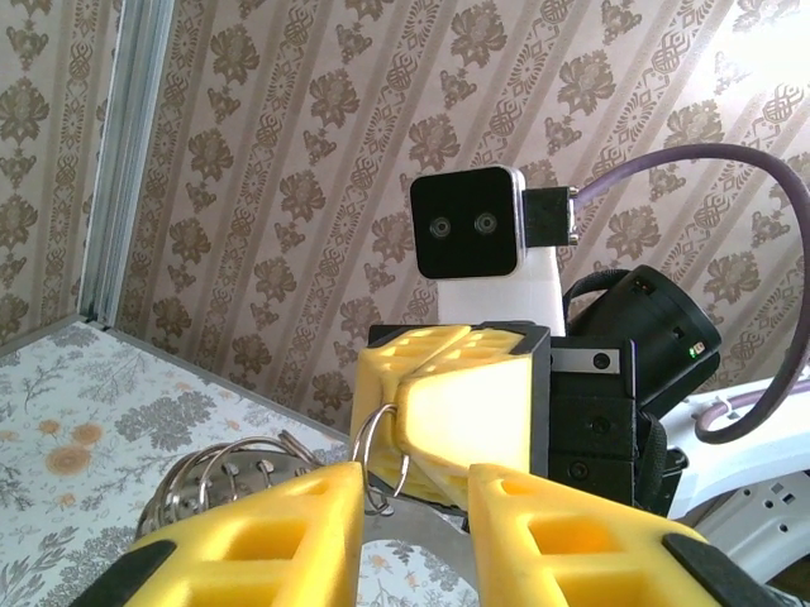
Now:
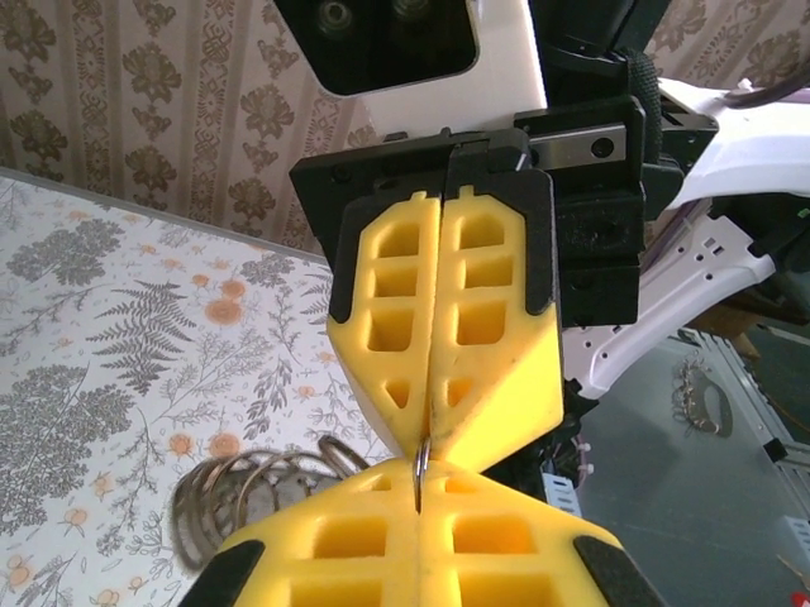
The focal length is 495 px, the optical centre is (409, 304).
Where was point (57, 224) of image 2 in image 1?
[164, 392]
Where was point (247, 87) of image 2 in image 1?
[348, 297]
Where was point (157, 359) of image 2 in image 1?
hidden
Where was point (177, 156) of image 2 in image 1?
[276, 345]
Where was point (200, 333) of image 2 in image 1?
hidden
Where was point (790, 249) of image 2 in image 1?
moved
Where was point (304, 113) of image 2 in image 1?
[393, 320]
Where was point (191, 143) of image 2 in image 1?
[291, 336]
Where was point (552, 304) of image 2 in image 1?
moved
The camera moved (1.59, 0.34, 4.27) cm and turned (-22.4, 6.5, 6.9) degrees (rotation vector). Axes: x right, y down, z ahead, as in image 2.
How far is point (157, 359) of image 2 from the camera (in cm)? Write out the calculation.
Match in image 1: hidden, so can't triangulate
Depth ≈ 50.8 cm
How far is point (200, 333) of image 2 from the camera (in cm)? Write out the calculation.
Match in image 1: hidden, so can't triangulate
Depth ≈ 55.0 cm
